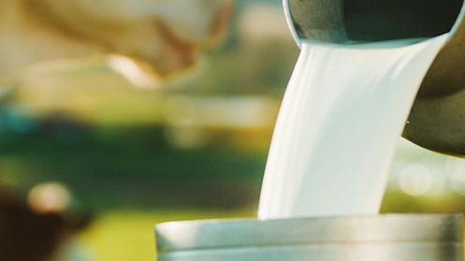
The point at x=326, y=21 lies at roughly 1302mm from the camera.
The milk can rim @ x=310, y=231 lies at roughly 1002mm from the camera.
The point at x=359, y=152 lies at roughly 1130mm from the camera.
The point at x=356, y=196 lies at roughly 1111mm from the camera.
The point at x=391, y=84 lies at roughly 1155mm from the camera.
